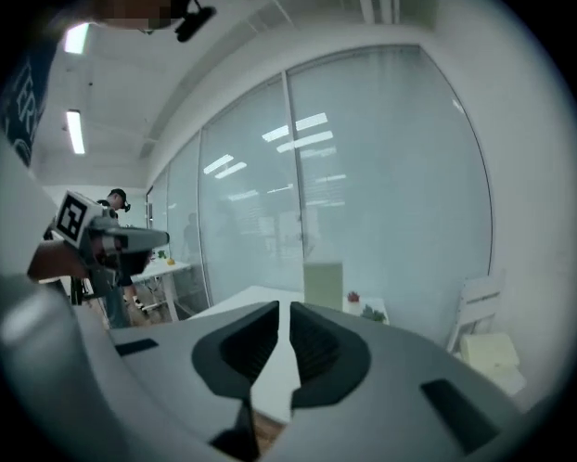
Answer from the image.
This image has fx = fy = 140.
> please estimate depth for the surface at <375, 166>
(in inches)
25in
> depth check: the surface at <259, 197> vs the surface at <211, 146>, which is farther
the surface at <211, 146>
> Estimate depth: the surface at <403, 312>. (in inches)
23in
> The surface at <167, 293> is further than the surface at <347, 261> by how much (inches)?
14in
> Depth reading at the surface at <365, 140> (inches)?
25in
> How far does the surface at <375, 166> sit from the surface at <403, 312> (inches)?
32in
